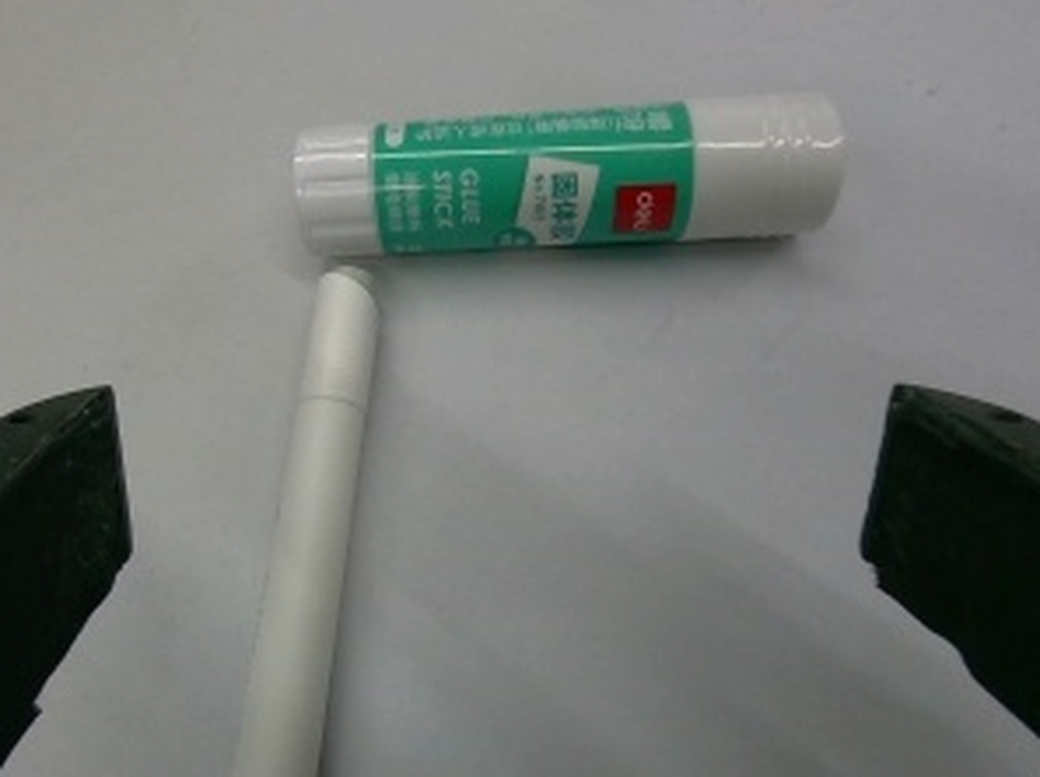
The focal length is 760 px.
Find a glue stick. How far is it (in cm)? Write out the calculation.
Pixel: (698, 169)
Edges: (295, 188), (841, 162)
Apparent span = √((841 − 295)² + (188 − 162)²) = 547 px
True span ≈ 9.6 cm
Distance = focal length × true span / apparent span = 760 × 9.6 / 547 = 13.3 cm
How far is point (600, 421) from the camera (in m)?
0.137
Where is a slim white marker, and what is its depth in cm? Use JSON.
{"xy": [281, 733], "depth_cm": 11.2}
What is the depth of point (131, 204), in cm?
17.1
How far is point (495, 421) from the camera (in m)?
0.140
